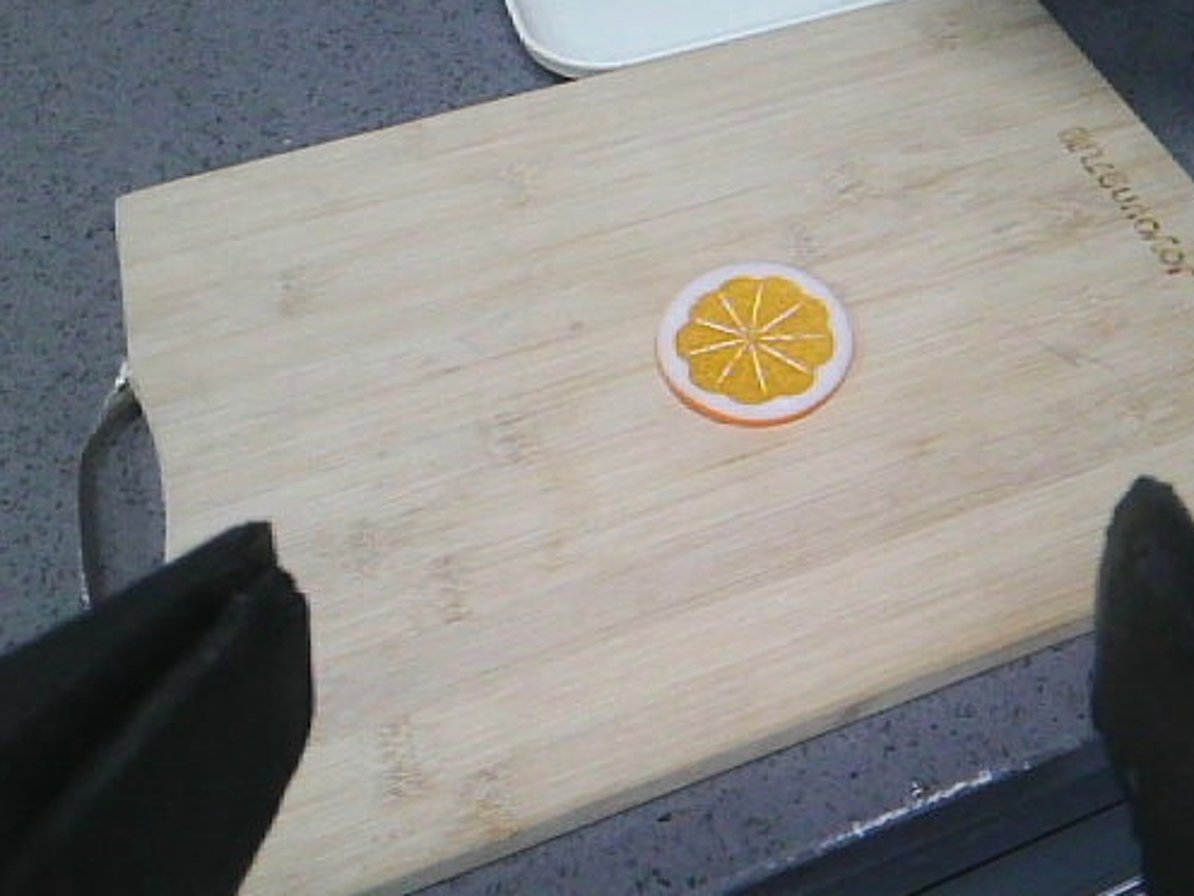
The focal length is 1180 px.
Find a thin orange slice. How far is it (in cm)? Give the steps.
Location: (754, 348)
Endpoints: (658, 344), (850, 344)
Span in pixels = 850 - 658 = 192 px
Physical span ~ 5.6 cm
Distance from the camera = focal length * physical span / span in pixels = 1180 * 5.6 / 192 = 34.4 cm
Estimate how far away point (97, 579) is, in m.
0.319
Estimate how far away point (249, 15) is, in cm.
46.6
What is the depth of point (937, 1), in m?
0.446
